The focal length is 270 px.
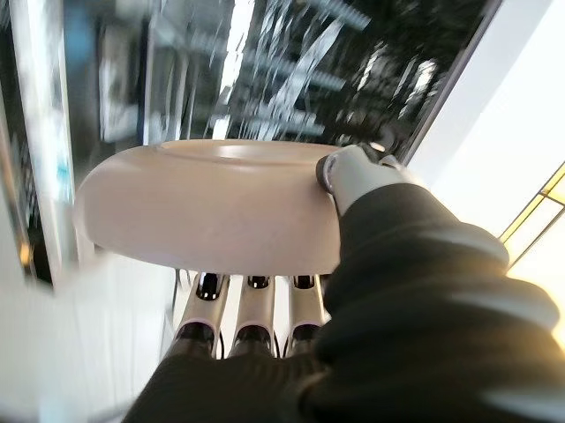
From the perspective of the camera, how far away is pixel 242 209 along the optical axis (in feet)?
0.349

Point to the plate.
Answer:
(203, 212)
